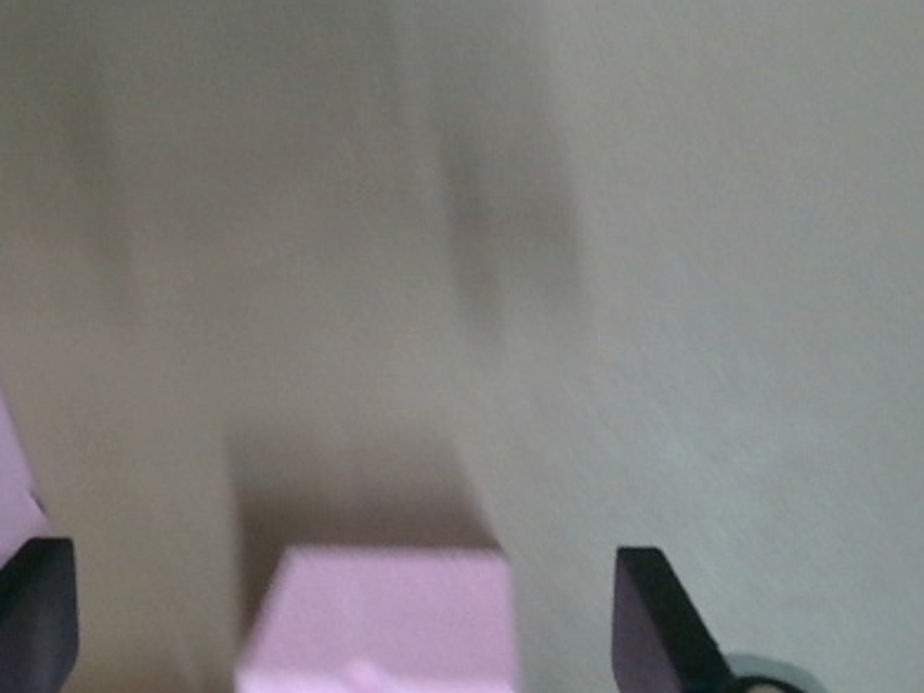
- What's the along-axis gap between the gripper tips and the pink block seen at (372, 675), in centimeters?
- 2.5 cm
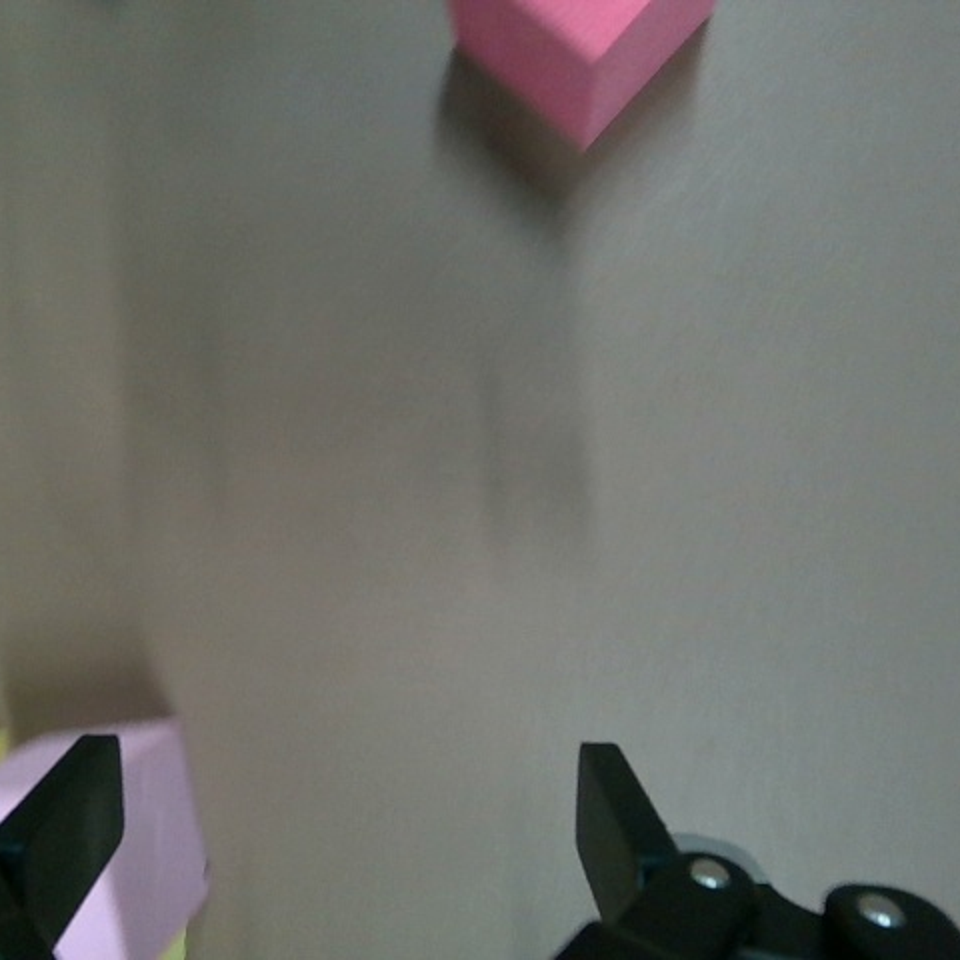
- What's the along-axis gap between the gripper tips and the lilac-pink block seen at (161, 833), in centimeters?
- 8.9 cm
